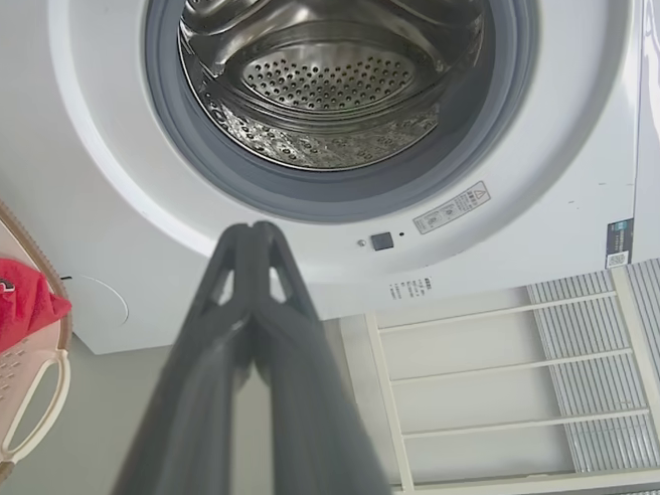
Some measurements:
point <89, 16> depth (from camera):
39.9cm
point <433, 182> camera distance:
52.2cm
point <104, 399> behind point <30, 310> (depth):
28.3cm
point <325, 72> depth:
77.2cm
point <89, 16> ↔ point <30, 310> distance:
29.3cm
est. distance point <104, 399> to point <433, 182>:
59.9cm
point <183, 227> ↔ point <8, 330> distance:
20.4cm
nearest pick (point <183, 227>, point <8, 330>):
point <8, 330>
